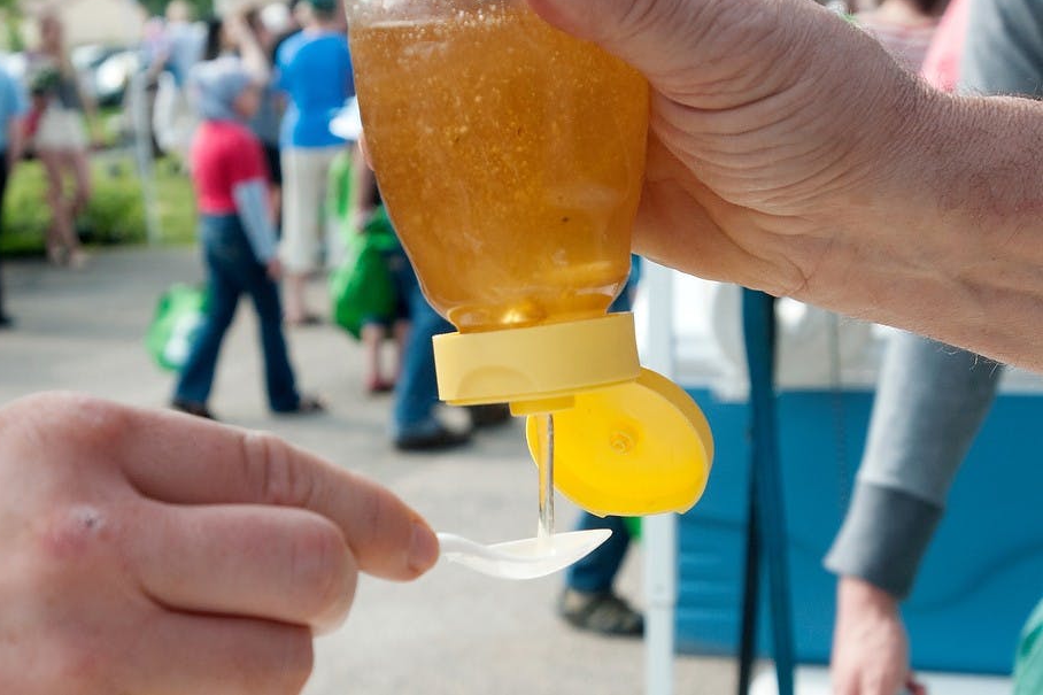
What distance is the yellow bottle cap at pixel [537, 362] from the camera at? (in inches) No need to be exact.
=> 15 in
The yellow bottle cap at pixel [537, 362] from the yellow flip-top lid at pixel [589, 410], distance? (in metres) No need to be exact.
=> 0.03 m
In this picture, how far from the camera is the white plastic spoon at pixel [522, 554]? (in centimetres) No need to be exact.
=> 38 cm
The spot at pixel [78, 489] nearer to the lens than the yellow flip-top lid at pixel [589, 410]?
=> yes
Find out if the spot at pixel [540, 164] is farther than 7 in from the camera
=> yes
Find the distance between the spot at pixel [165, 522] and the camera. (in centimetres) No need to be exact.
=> 32 cm
